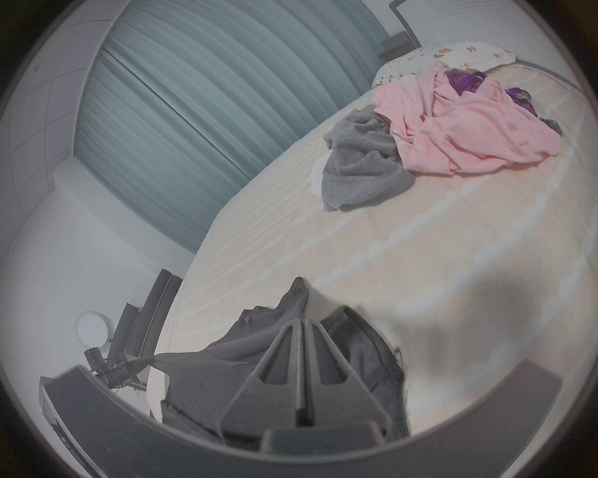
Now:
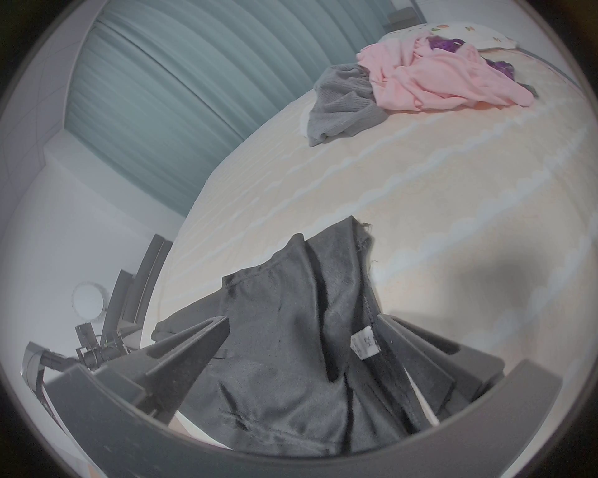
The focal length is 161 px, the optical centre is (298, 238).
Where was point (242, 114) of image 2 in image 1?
[246, 153]
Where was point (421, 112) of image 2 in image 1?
[455, 176]
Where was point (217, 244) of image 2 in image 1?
[228, 317]
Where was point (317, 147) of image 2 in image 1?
[334, 215]
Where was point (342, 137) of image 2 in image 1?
[364, 207]
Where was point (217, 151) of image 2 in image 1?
[223, 189]
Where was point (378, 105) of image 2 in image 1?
[405, 167]
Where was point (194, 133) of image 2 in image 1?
[200, 172]
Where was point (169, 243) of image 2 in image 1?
[177, 279]
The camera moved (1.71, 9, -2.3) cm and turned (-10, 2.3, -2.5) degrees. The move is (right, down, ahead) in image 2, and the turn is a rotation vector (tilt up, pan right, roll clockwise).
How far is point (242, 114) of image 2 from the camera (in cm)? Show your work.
In image 1: (246, 153)
Lens distortion: too large to triangulate
Depth ~ 113.8 cm
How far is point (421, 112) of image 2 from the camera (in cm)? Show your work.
In image 1: (455, 176)
Lens distortion: too large to triangulate
Depth ~ 16.3 cm
